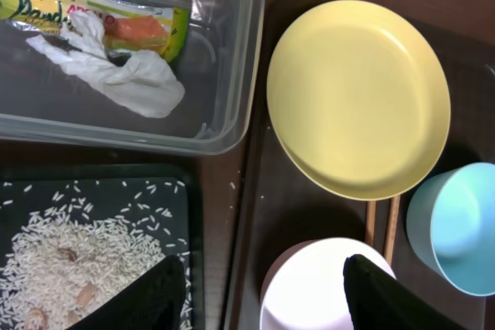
Figure out whether the yellow plate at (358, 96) lies left or right of the hand. Answer in a sentence.
Pretty sure it's right.

Is the blue bowl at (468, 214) located at the right of the gripper, in this picture? True or false?
True.

In the wrist camera, up or down from the end effector centerline, how far is the yellow plate? Answer in a sentence.
Offset is 5 mm up.

